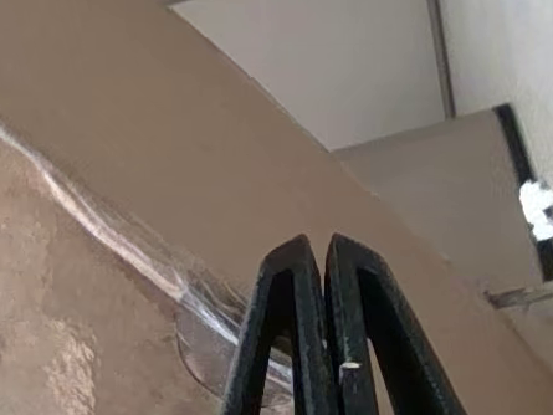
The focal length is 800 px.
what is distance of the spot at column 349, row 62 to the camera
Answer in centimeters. About 109.2 cm.
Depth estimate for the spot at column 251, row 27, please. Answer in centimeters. About 106.7 cm.
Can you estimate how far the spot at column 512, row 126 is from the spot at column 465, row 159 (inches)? About 2.2 in.
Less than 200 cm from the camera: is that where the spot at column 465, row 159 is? Yes.
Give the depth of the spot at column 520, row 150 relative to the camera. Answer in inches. About 31.7 in.
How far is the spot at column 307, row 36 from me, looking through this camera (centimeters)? About 107.6 cm.
